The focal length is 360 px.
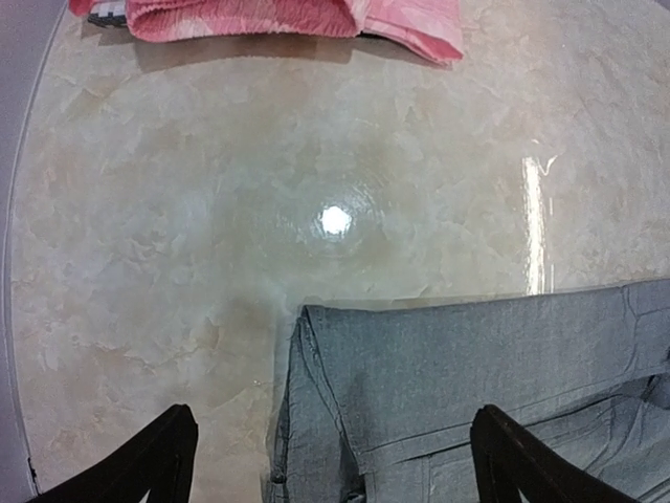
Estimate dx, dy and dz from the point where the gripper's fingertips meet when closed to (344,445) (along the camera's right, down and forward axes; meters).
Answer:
(0.008, 0.081, 0.121)

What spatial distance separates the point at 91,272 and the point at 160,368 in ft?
0.274

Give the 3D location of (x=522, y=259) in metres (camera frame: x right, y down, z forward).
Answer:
(0.144, 0.010, 0.244)

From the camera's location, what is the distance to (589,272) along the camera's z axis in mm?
250

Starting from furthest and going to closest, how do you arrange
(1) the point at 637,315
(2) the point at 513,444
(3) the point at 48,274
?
(1) the point at 637,315
(3) the point at 48,274
(2) the point at 513,444

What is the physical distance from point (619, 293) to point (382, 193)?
0.779 feet

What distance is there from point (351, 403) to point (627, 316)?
0.263 meters

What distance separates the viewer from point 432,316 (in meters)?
0.227

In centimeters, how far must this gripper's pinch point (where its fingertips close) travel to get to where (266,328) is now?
13.7

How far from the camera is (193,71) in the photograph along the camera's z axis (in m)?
0.229

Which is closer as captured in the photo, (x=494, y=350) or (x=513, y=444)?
(x=513, y=444)

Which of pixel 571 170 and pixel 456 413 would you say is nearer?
pixel 456 413

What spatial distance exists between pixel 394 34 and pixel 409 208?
4.89 inches

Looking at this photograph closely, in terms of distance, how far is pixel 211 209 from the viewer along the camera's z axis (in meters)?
0.225

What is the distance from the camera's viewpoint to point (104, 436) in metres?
0.204

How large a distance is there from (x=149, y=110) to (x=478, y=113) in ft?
0.817

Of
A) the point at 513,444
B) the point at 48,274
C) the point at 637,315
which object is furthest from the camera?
the point at 637,315

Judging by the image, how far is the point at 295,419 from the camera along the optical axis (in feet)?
0.686

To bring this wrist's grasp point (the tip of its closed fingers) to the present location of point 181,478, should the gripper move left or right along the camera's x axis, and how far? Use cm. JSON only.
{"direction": "left", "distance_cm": 4.3}

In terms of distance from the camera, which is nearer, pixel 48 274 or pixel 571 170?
pixel 48 274

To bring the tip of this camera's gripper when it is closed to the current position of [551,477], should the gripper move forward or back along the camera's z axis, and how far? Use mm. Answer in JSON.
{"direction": "back", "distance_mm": 39}

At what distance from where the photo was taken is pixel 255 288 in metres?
0.224

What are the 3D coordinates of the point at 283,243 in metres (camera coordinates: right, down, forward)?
(-0.032, -0.002, 0.228)

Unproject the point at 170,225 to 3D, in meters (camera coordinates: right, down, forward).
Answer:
(-0.108, -0.013, 0.221)

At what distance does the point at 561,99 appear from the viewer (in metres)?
0.260

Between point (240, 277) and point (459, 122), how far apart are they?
193 millimetres

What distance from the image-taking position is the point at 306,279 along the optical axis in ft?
0.746
